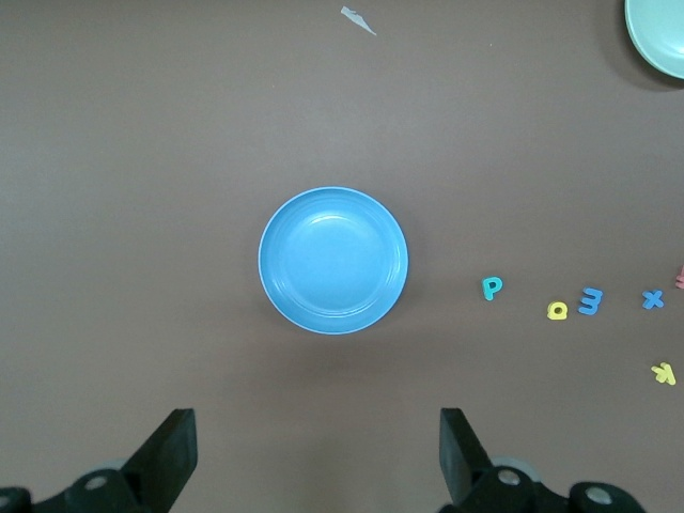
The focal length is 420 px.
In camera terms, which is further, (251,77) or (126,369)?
(126,369)

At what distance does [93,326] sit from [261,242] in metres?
0.282

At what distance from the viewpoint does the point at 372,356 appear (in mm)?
590

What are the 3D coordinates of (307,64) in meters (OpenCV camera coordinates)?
(-0.050, -0.256, 0.537)

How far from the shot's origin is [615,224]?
561 millimetres

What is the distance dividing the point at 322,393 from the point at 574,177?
1.506 ft

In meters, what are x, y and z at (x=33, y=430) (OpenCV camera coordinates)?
(-0.464, 0.252, 0.612)

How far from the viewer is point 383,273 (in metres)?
0.562

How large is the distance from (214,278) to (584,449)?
59.3cm

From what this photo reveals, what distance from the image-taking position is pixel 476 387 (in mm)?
594

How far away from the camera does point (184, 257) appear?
57.4 centimetres

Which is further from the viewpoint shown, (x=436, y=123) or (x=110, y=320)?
(x=110, y=320)

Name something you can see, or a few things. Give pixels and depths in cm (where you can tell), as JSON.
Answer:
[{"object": "orange letter", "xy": [680, 277]}, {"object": "pale green plate", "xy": [661, 34], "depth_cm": 52.7}]

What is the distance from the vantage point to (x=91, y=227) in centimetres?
57.0

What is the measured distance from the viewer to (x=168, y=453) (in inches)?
5.00

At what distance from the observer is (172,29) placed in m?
0.533

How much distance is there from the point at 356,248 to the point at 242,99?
0.812ft

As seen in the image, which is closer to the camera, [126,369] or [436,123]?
[436,123]
